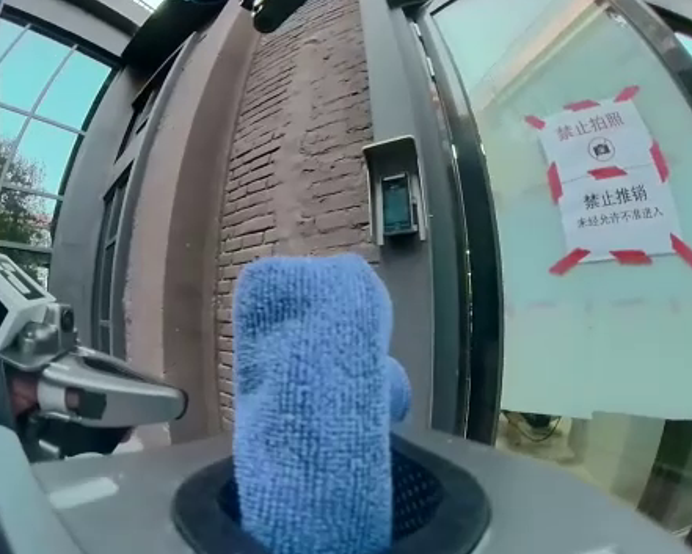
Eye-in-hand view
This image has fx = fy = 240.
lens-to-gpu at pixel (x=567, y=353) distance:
no gpu visible
camera depth of point (x=449, y=309):
64.1 centimetres
point (x=273, y=104) compared to the cloth at pixel (x=311, y=410), nearer:
the cloth at pixel (x=311, y=410)
